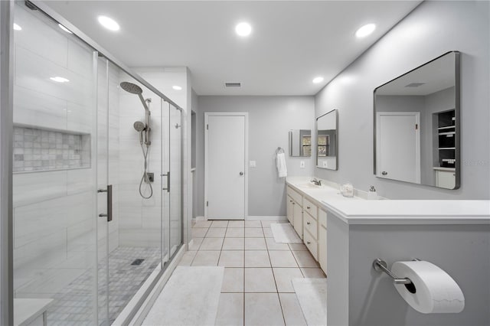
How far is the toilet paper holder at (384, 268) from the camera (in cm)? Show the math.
Edges: (374, 259), (409, 284)
Physical size ≈ 15.6 cm
Apparent size = √((409 - 374)² + (284 - 259)²) = 43 px
Focal length ≈ 190 px
Depth = focal length × physical size / apparent size = 190 × 15.6 / 43 = 68.9 cm
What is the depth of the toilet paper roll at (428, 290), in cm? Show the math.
Edges: (394, 286), (460, 287)
Physical size ≈ 20.8 cm
Apparent size = √((460 - 394)² + (287 - 286)²) = 66 px
Depth = focal length × physical size / apparent size = 190 × 20.8 / 66 = 59.9 cm
